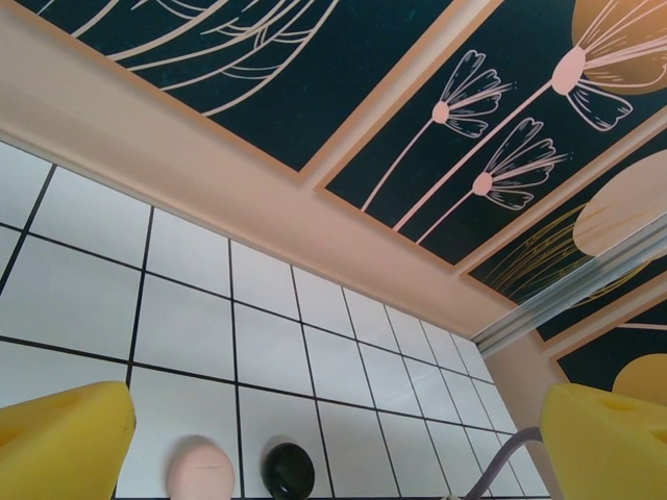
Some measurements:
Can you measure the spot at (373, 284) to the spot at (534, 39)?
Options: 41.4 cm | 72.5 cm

41.4 cm

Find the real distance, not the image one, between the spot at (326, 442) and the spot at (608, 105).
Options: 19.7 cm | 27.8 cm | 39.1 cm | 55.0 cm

55.0 cm

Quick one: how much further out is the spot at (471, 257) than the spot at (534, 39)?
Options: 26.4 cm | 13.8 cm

26.4 cm

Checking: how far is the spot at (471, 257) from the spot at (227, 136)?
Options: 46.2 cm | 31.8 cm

46.2 cm

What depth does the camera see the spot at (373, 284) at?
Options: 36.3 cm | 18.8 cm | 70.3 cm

70.3 cm

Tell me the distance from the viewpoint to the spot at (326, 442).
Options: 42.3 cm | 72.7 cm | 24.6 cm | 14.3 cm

42.3 cm

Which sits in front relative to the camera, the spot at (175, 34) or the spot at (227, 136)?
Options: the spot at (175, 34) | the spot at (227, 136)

the spot at (175, 34)

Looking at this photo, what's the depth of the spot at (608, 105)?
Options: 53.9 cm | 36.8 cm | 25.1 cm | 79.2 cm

53.9 cm

